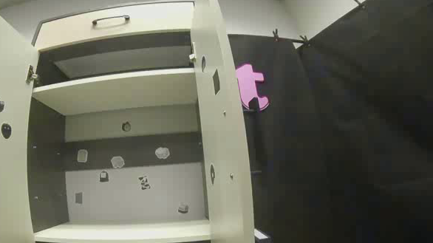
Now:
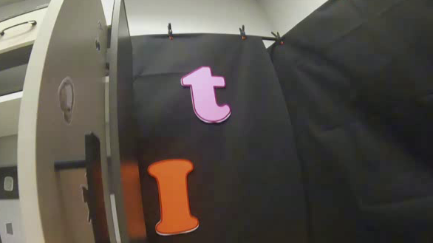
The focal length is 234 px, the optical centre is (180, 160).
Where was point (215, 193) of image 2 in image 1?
[258, 168]
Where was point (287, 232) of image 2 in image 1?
[313, 205]
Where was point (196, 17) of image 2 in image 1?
[234, 18]
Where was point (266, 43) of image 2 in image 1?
[295, 45]
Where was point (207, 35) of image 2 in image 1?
[247, 36]
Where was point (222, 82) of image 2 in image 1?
[261, 77]
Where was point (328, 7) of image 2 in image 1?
[349, 17]
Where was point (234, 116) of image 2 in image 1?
[271, 106]
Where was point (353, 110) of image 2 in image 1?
[368, 105]
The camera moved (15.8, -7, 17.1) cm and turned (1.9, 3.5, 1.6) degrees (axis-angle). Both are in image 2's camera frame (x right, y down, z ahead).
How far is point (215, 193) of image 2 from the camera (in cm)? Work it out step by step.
Same point in image 1: (258, 168)
Lens distortion: too large to triangulate
Depth ≈ 85.8 cm
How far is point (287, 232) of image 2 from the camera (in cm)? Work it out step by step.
Same point in image 1: (313, 205)
Lens distortion: too large to triangulate
Depth ≈ 86.2 cm
